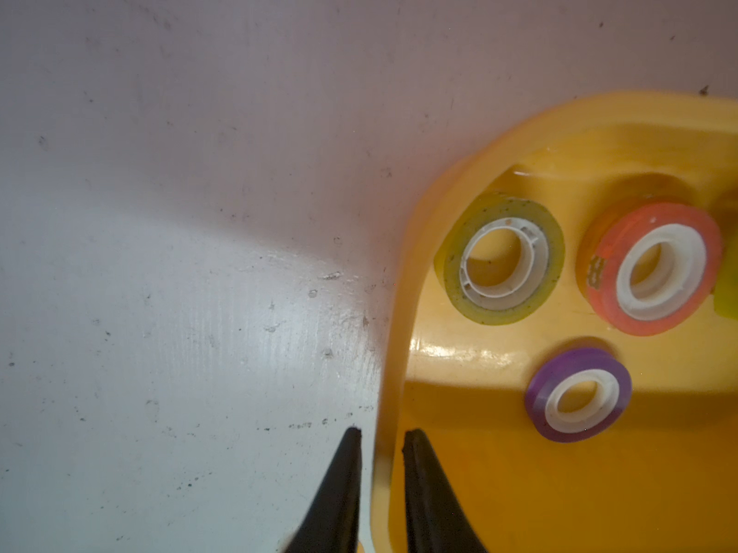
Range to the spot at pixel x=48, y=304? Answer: approx. 13.8 centimetres
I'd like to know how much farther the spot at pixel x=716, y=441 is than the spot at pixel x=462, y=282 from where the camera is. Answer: approx. 4.3 centimetres
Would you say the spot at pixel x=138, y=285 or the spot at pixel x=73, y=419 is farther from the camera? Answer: the spot at pixel x=73, y=419
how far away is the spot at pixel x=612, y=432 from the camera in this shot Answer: approx. 17.5 centimetres
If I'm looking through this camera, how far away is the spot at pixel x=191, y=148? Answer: approx. 12.0 centimetres
